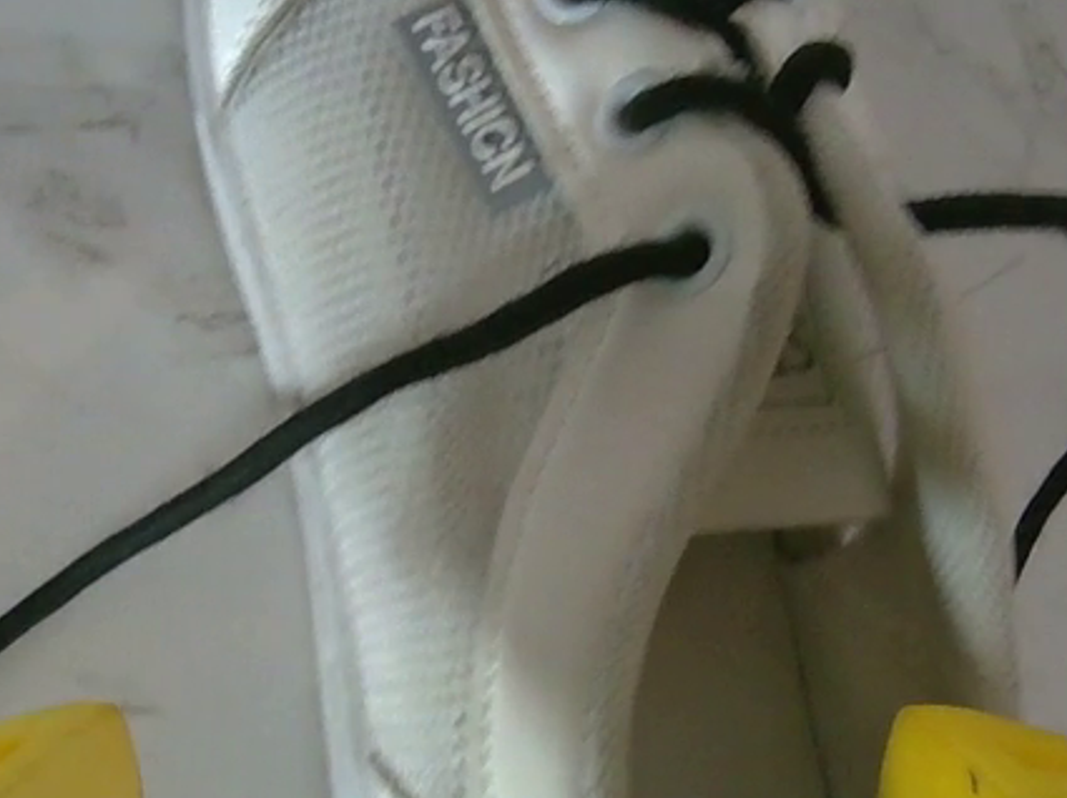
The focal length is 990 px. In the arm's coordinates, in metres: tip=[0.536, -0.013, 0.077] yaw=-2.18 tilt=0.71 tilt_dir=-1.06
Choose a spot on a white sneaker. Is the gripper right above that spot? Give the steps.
White sneaker: at (528, 505)
Going straight down, the gripper lands at: (508, 756)
Gap right in the image ≈ 0.002 m
Gap up in the image ≈ 0.025 m
Image right, in the arm's axes = (cos(yaw), sin(yaw)) = (cos(-2.18), sin(-2.18)) = (-0.572, -0.820)
Image up, in the arm's axes = (-sin(yaw), cos(yaw)) = (0.820, -0.572)
Move = gap right × image right + gap up × image up = 0.002 × (-0.572, -0.820) + 0.025 × (0.820, -0.572) = (0.019, -0.016) m
New position = tip + move = (0.536, -0.013) + (0.019, -0.016) = (0.555, -0.029) m
Length of the move = √(0.019² + (-0.016)²) = 0.025 m
Lined up (within 0.02 m)? 0.025 ≥ 0.02, so no
